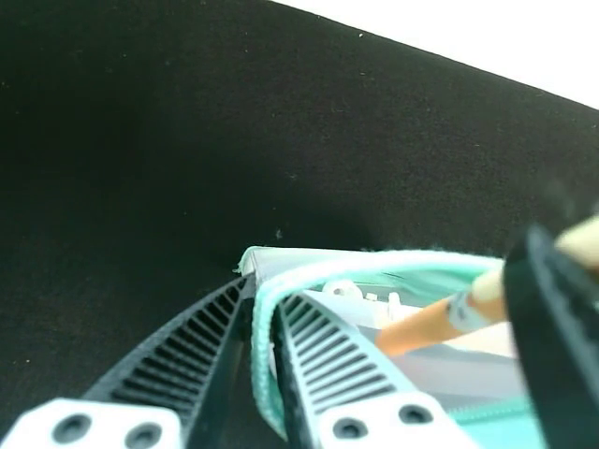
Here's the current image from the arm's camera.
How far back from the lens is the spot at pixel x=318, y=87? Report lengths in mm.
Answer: It's about 236 mm away.
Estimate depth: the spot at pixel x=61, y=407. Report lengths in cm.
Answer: It's roughly 7.3 cm from the lens.
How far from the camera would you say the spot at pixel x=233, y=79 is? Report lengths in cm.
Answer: 23.0 cm from the camera.
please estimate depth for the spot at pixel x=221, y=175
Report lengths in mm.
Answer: Depth: 231 mm.
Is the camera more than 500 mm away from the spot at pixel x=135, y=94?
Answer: No
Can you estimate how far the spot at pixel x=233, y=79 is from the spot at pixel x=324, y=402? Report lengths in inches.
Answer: Estimated: 7.4 in.
